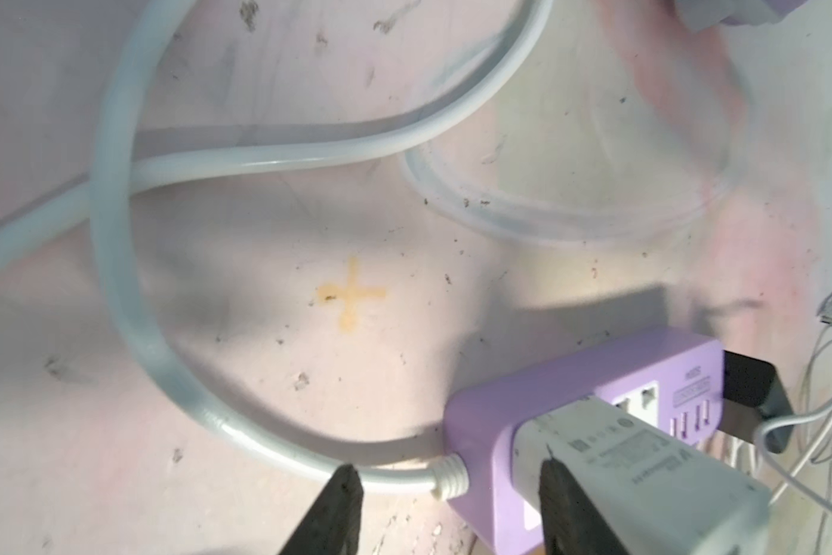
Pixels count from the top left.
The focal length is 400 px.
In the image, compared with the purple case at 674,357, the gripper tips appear lower.
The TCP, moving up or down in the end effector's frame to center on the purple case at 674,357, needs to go 5 centimetres down.
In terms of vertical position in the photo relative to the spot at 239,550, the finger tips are further up.
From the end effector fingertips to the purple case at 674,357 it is 14 centimetres.
